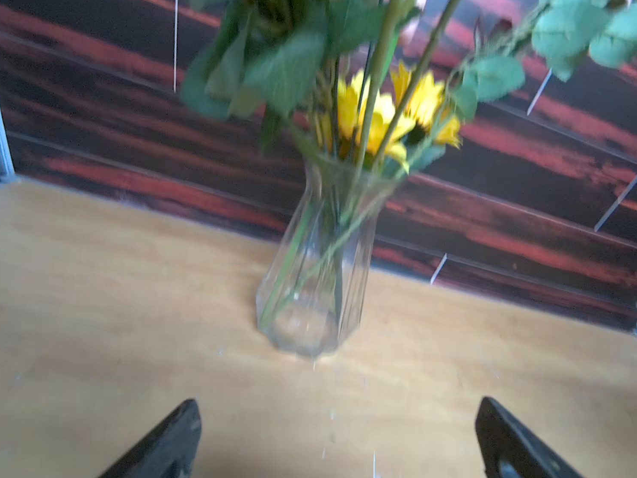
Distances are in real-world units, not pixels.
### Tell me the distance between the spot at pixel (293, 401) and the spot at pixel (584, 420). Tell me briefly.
Just about 34.2 centimeters.

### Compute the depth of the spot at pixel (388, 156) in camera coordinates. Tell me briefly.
Roughly 20.0 centimeters from the viewpoint.

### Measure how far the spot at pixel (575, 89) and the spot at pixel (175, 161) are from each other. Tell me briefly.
Approximately 55.1 centimeters.

